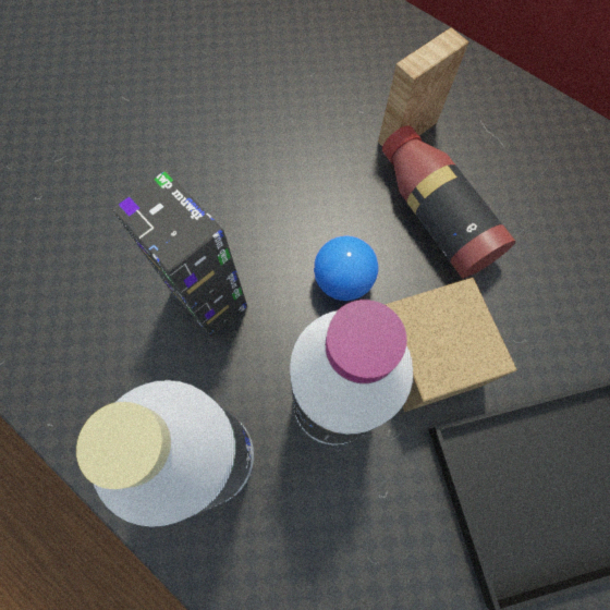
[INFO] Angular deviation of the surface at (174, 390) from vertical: 29 deg
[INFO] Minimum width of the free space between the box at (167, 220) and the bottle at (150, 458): 5 cm
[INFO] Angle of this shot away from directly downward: 19 deg
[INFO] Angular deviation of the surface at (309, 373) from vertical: 25 deg
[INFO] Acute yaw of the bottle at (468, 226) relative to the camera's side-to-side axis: 61 deg
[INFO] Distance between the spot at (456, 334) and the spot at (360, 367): 15 cm
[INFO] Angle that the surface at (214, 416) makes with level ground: 61 deg
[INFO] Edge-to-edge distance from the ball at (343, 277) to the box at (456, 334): 2 cm
